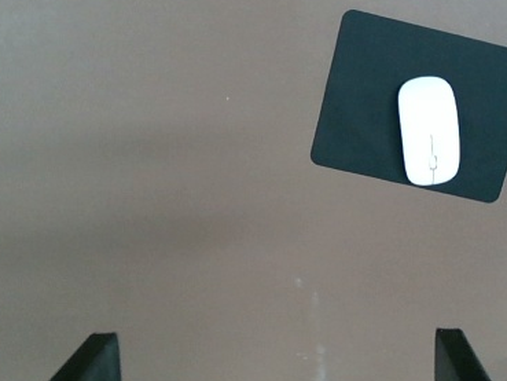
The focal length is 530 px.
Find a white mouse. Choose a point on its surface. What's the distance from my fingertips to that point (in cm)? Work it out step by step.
Where the fingertips would meet: at (280, 341), depth ≈ 16.4 cm
White mouse: at (426, 99), depth ≈ 53.4 cm
Ahead = object depth - fingertip depth = 53.4 - 16.4 = 37.0 cm
Right of the fingertips ≈ 12.4 cm
Down from the fingertips ≈ -10.2 cm
Distance = √(ahead² + right² + down²) = √(37.0² + 12.4² + (-10.2)²) = 40.3 cm
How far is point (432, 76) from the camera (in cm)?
54.5
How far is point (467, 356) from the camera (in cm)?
13.1
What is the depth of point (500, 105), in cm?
55.1
